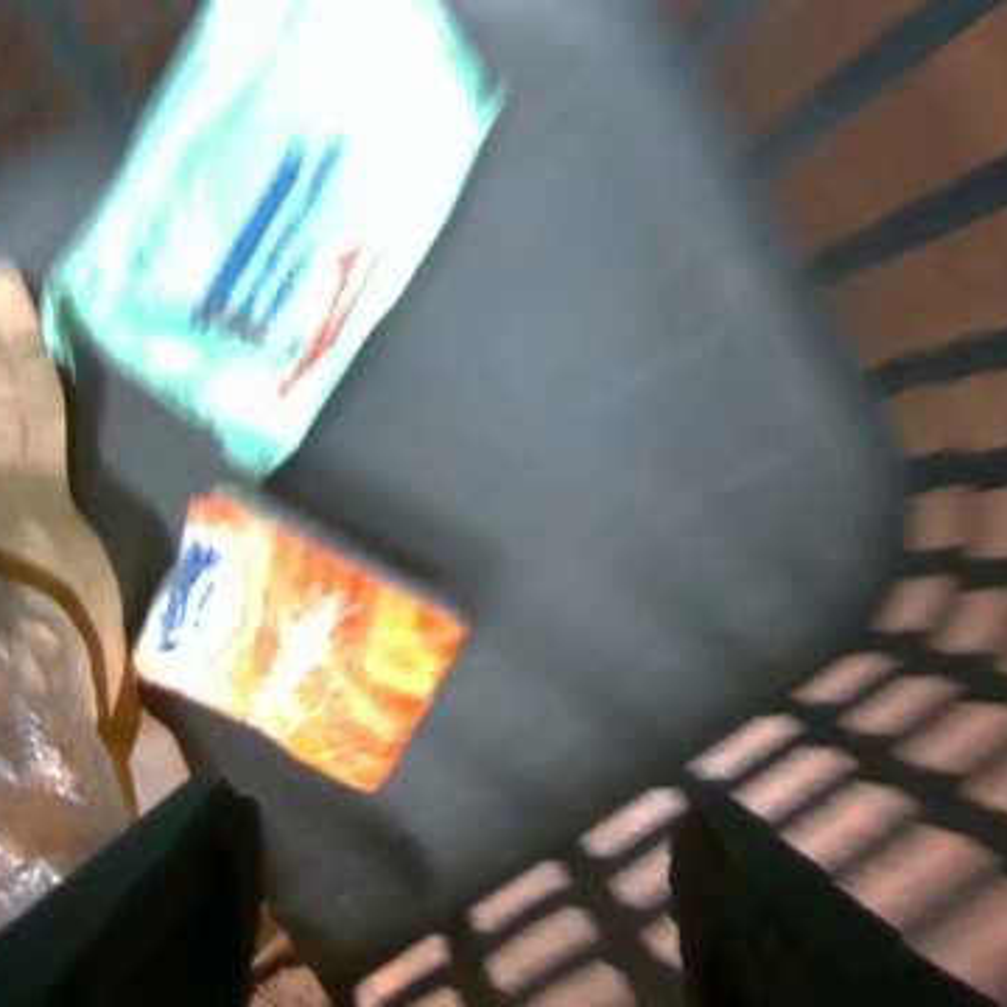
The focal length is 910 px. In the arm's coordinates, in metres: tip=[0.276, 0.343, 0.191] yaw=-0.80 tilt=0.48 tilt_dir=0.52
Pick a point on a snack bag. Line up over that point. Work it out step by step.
Snack bag: pixel (292, 639)
Spot straight below the gripper: (387, 646)
Gap right in the picture ≈ -0.024 m
Gap up in the picture ≈ 0.001 m
Picture right, in the arm's axes = (cos(yaw), sin(yaw)) = (cos(-0.80), sin(-0.80)) = (0.697, -0.717)
Picture up, in the arm's axes = (-sin(yaw), cos(yaw)) = (0.717, 0.697)
Move = gap right × picture right + gap up × picture up = -0.024 × (0.697, -0.717) + 0.001 × (0.717, 0.697) = (-0.016, 0.018) m
Goal = tip + move = (0.276, 0.343) + (-0.016, 0.018) = (0.260, 0.361) m
Distance to move = √((-0.016)² + 0.018²) = 0.024 m
Lined up before moving (within 0.02 m)? 0.024 ≥ 0.02, so no
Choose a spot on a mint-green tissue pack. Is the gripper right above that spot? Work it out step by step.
Mint-green tissue pack: pixel (227, 278)
Spot straight below the gripper: (387, 646)
Gap right in the picture ≈ -0.039 m
Gap up in the picture ≈ 0.088 m
Picture right, in the arm's axes = (cos(yaw), sin(yaw)) = (cos(-0.80), sin(-0.80)) = (0.697, -0.717)
Picture up, in the arm's axes = (-sin(yaw), cos(yaw)) = (0.717, 0.697)
Move = gap right × picture right + gap up × picture up = -0.039 × (0.697, -0.717) + 0.088 × (0.717, 0.697) = (0.036, 0.089) m
Goal = tip + move = (0.276, 0.343) + (0.036, 0.089) = (0.312, 0.432) m
Distance to move = √(0.036² + 0.089²) = 0.096 m
Lined up (within 0.02 m)? 0.096 ≥ 0.02, so no
